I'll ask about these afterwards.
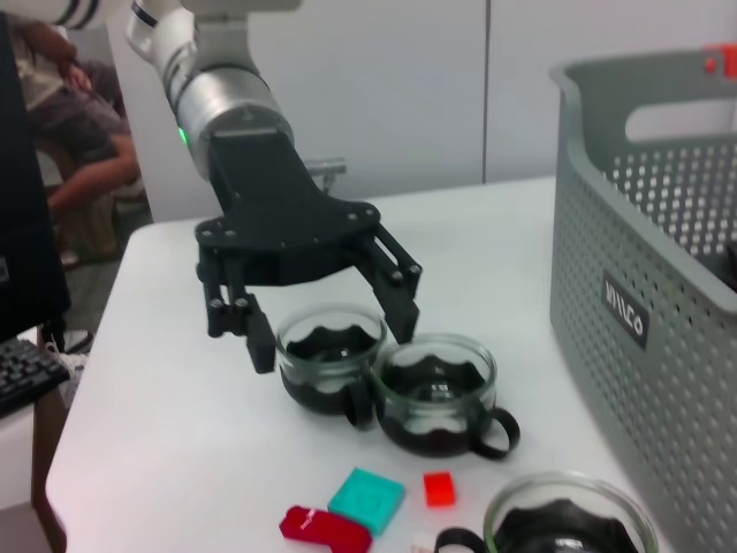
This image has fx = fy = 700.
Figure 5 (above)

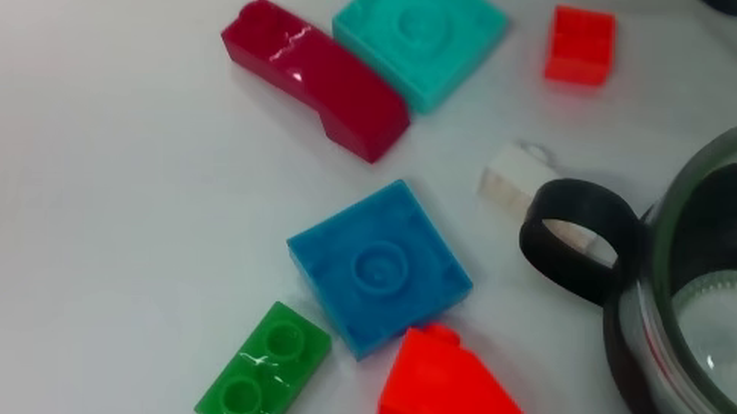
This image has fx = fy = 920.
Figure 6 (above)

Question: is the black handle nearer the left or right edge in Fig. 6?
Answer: right

